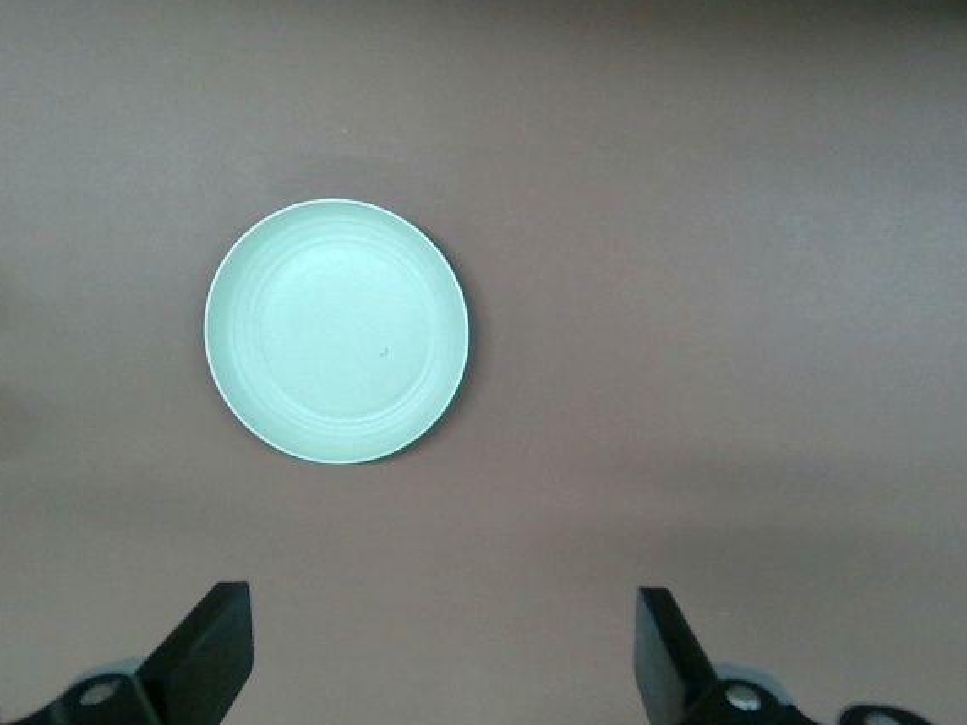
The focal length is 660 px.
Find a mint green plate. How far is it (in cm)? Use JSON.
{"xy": [337, 325], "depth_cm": 57.6}
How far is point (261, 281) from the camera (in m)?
0.57
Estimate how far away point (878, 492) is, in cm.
58.9
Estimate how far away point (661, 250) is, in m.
0.57
